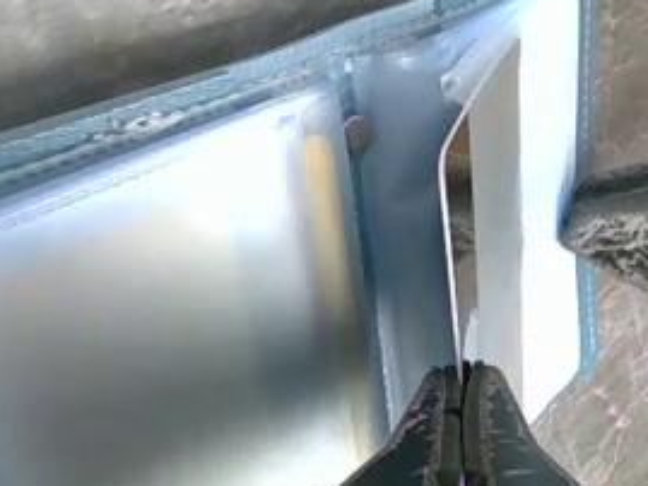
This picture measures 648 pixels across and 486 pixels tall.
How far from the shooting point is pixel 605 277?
0.758ft

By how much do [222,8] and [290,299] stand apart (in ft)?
0.146

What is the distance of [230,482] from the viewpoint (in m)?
0.149

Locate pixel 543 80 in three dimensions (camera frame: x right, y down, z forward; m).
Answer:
(0.043, -0.032, 0.181)

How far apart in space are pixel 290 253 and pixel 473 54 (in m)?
0.046

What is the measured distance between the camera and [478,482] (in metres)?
0.096

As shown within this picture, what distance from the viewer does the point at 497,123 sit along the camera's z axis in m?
0.167

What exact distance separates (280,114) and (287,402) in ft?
0.153

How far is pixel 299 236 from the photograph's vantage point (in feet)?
0.488

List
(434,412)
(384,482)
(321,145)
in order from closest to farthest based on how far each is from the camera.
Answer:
(384,482) < (434,412) < (321,145)

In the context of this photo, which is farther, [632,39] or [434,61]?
[632,39]

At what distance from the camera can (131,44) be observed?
0.428 ft

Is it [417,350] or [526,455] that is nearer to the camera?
[526,455]

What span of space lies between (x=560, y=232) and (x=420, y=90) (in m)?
0.067

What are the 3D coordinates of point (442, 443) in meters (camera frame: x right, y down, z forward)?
(0.014, 0.023, 0.109)

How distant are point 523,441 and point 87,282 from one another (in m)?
0.058

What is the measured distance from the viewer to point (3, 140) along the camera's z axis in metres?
0.119

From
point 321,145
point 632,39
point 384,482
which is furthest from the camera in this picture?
point 632,39

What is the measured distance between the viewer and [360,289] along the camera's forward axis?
16.1cm

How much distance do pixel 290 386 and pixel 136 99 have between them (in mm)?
52

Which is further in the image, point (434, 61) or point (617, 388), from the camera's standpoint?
point (617, 388)

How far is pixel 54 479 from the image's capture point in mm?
126

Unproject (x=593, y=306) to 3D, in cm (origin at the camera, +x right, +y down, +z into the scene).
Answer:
(6.6, 1.5, 22.4)
